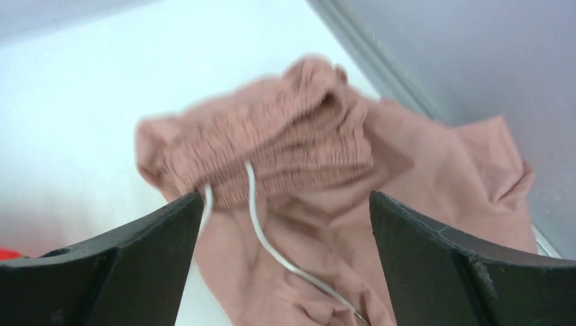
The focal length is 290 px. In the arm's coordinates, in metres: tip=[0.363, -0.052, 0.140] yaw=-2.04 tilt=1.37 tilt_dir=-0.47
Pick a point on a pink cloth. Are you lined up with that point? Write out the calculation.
Pink cloth: at (335, 145)
Where the gripper would land if lowered vertically: (286, 241)
Offset right in the picture ≈ 0.040 m
Offset up in the picture ≈ 0.069 m
Picture right, in the arm's axes = (cos(yaw), sin(yaw)) = (cos(-2.04), sin(-2.04)) = (-0.452, -0.892)
Picture up, in the arm's axes = (-sin(yaw), cos(yaw)) = (0.892, -0.452)
Move = offset right × picture right + offset up × picture up = 0.040 × (-0.452, -0.892) + 0.069 × (0.892, -0.452) = (0.043, -0.067) m
New position = tip + move = (0.363, -0.052) + (0.043, -0.067) = (0.406, -0.119) m
Length of the move = √(0.043² + (-0.067)²) = 0.080 m
Lined up (within 0.02 m)? 0.080 ≥ 0.02, so no
